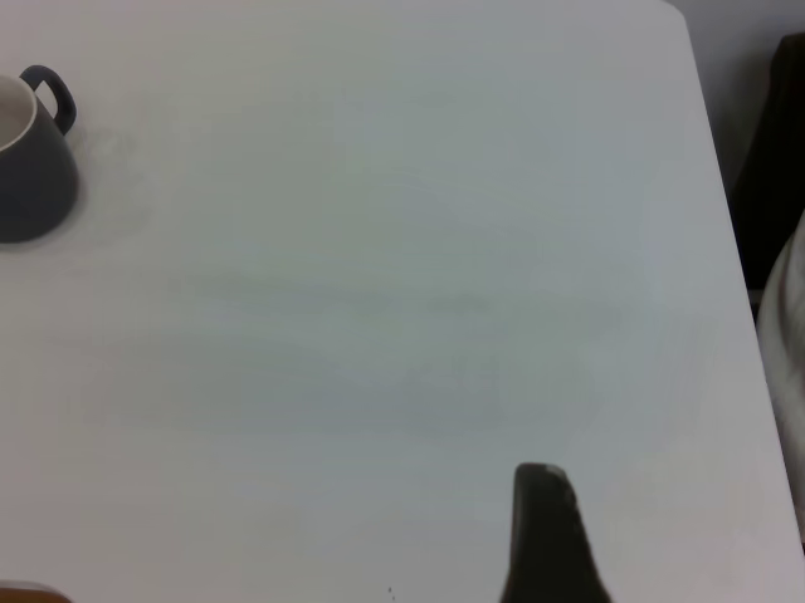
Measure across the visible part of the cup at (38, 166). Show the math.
True size ≈ 12.2 cm
Endpoints: (38, 65), (38, 236)
Size in pixels = 236 - 65 = 171 px
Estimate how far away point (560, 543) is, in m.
0.099
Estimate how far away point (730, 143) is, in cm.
93.8
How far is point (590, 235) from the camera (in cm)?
54.7
